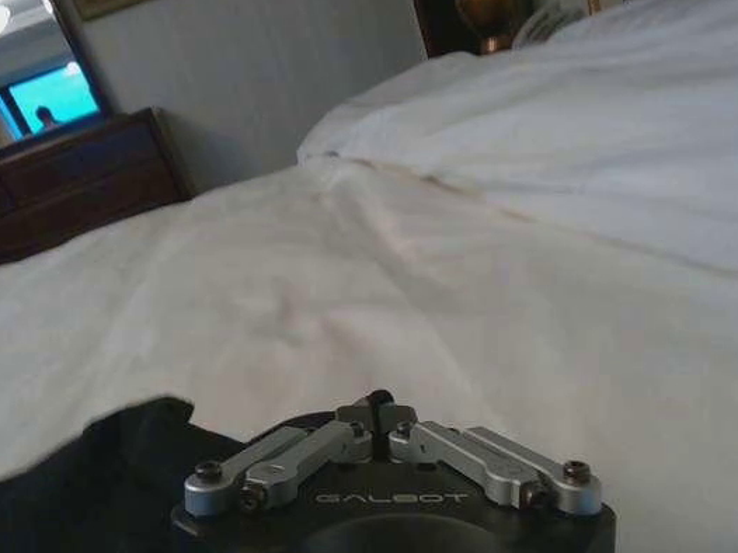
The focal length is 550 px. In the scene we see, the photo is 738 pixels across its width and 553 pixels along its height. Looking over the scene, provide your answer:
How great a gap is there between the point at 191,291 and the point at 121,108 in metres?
2.78

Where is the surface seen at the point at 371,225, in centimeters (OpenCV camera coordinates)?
(0.2, -5.8, 62.6)

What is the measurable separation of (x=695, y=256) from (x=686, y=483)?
0.550ft

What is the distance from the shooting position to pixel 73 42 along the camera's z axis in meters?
2.73

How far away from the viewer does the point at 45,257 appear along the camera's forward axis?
3.477 feet

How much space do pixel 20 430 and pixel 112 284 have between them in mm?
328

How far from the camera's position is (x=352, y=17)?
3.10 m

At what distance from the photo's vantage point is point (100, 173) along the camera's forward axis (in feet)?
8.29

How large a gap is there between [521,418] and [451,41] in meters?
3.10

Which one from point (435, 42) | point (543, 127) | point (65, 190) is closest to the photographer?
point (543, 127)

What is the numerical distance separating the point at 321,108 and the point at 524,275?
2.98 m

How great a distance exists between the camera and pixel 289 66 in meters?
3.08

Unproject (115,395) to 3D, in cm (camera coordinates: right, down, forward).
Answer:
(-19.2, 9.0, 40.5)

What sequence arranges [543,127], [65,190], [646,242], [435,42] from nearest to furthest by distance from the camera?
[646,242] < [543,127] < [65,190] < [435,42]

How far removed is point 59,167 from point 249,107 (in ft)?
3.51

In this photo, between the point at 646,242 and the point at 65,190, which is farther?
the point at 65,190

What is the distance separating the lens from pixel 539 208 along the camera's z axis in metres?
0.47

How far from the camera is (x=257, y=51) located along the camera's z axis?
301.4 cm

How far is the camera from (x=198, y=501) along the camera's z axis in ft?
0.42

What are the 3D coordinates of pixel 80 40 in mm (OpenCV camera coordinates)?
(-1480, -1214, 2760)

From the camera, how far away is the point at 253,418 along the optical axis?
0.33m

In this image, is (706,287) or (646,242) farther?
(646,242)

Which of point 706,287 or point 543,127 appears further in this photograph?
point 543,127
